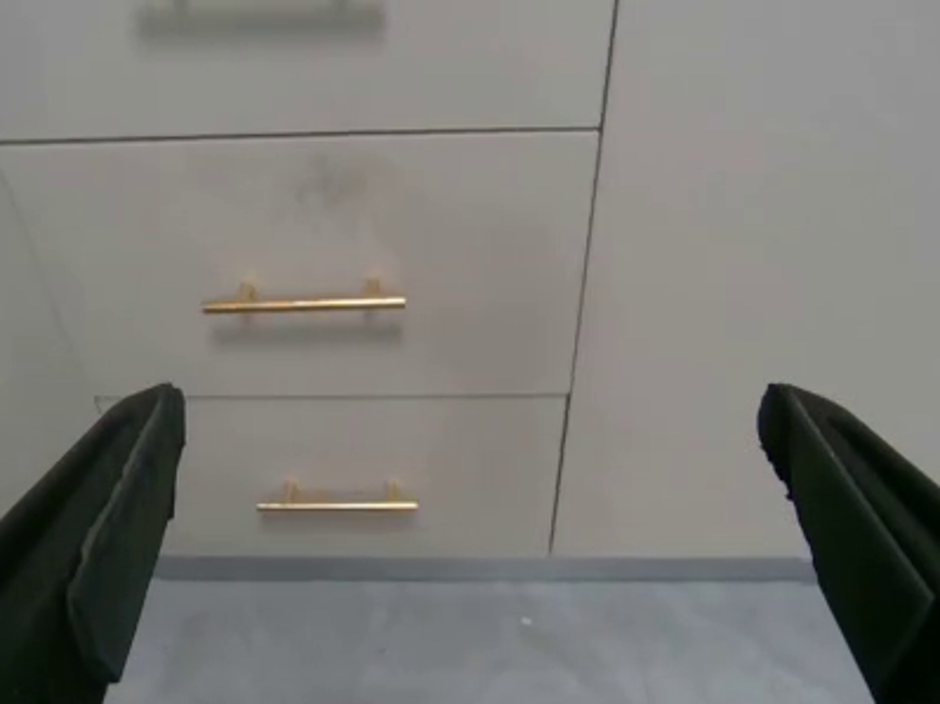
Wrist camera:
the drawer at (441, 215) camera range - 56.1 cm
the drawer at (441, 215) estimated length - 41.6 cm
